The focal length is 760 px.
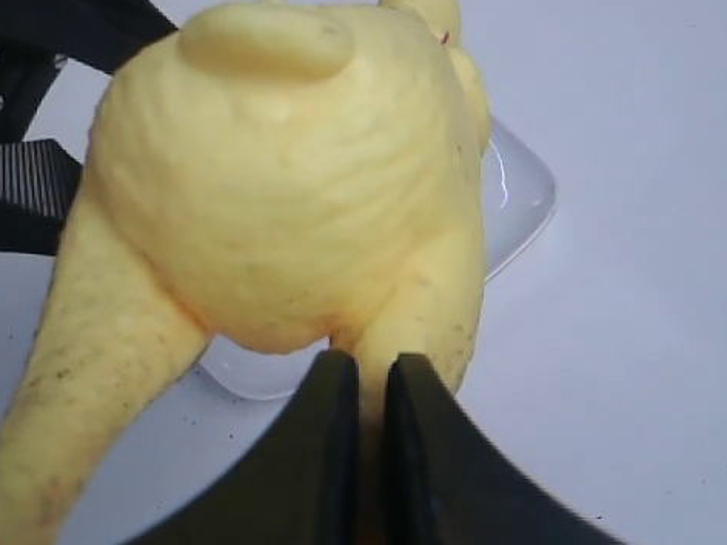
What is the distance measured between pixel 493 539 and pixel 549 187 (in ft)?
1.410

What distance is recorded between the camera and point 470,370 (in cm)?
42.2

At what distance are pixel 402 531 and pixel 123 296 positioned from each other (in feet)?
0.199

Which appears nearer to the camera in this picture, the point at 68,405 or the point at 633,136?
the point at 68,405

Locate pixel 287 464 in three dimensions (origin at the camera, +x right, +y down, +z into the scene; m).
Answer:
(-0.008, 0.020, 0.082)

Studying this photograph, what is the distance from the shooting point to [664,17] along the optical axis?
54.7cm

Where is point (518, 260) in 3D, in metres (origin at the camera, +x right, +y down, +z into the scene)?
(0.093, -0.007, 0.455)

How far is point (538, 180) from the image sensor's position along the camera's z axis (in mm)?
478

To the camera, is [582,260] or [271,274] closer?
[271,274]

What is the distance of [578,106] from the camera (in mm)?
511

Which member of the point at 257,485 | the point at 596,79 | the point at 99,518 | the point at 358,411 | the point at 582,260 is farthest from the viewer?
the point at 596,79

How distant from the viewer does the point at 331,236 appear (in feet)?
0.378

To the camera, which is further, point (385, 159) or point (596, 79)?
point (596, 79)

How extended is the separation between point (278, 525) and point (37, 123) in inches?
20.98

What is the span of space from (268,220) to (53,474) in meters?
0.046

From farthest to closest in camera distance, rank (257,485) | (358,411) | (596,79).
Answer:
(596,79) → (358,411) → (257,485)

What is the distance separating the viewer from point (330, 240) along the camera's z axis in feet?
0.378

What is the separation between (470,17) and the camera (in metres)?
0.565

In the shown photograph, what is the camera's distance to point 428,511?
0.072 meters

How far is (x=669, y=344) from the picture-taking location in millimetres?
420

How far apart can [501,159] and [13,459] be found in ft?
1.375

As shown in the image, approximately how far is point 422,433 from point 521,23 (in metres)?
0.521

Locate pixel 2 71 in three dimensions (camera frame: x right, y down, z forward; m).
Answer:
(-0.093, -0.052, 0.194)
